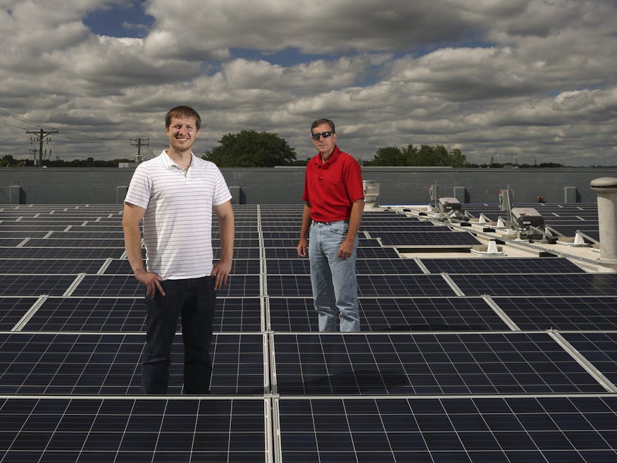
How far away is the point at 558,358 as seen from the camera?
5151 mm

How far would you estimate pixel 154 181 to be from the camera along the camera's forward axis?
4.46m

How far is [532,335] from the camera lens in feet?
18.2

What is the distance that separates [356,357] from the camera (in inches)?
197

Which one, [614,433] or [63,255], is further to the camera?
[63,255]

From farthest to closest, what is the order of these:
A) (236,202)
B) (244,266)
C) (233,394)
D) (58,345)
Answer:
(236,202)
(244,266)
(58,345)
(233,394)

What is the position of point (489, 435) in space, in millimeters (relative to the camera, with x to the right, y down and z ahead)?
(1006, 1137, 3595)

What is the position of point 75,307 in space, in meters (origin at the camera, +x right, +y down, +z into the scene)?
(-2.63, 0.86, 7.00)

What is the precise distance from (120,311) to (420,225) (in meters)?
13.8

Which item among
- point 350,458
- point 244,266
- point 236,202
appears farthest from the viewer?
point 236,202

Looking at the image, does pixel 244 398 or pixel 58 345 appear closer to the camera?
pixel 244 398

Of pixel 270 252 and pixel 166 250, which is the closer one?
pixel 166 250

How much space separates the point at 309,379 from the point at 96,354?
1793 millimetres

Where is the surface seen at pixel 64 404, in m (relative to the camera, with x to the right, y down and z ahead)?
(-1.46, 1.04, 3.73)

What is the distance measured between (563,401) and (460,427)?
751 millimetres

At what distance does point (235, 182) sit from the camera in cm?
4622

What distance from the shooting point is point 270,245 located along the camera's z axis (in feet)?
46.5

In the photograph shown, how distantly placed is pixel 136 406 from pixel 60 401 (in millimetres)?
488

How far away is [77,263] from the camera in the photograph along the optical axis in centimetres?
1185

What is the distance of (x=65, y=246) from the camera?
13950mm

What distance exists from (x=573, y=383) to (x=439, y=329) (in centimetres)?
220

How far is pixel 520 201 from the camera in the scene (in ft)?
158

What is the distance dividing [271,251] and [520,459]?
9.85m
